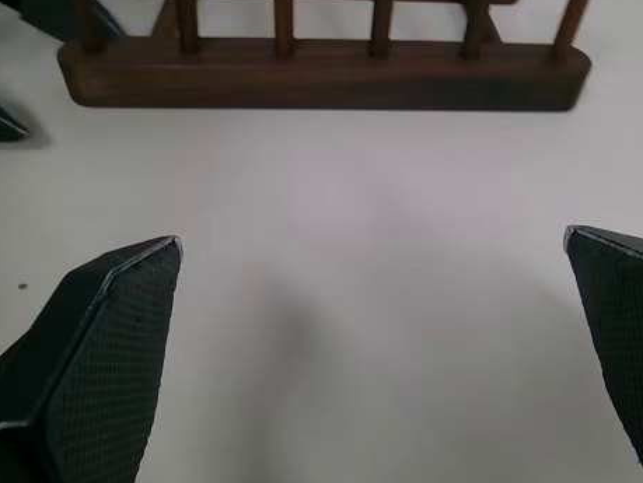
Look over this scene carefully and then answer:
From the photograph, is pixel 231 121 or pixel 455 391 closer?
pixel 455 391

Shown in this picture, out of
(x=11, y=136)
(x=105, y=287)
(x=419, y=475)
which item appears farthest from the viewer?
(x=11, y=136)

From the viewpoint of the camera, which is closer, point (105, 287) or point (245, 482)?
point (105, 287)

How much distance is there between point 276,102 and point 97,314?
0.570 feet

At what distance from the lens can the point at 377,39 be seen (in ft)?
0.71

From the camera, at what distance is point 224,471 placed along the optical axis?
13.2 centimetres

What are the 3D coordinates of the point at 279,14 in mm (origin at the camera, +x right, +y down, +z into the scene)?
(-16, -87, 208)

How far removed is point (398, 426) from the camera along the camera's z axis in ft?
0.46

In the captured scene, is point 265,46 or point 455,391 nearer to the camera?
point 455,391

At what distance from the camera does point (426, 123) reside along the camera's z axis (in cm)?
22.4

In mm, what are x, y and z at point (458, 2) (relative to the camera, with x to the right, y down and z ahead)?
(76, -133, 300)

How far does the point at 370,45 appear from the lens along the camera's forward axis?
0.726 ft

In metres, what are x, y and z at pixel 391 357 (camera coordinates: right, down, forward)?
(0.019, 0.032, 0.152)

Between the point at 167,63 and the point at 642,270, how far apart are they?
189 mm

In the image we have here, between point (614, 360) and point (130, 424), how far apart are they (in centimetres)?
7.3

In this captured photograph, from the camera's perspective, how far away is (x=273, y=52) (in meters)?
0.22

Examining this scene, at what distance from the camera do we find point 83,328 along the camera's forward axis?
0.07 m

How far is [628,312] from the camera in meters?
0.08

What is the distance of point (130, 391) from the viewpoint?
0.256 ft

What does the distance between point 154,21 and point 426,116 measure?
0.15 m

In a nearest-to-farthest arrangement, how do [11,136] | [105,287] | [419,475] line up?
[105,287]
[419,475]
[11,136]

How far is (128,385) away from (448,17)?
0.888 ft

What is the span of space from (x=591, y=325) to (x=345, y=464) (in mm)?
69
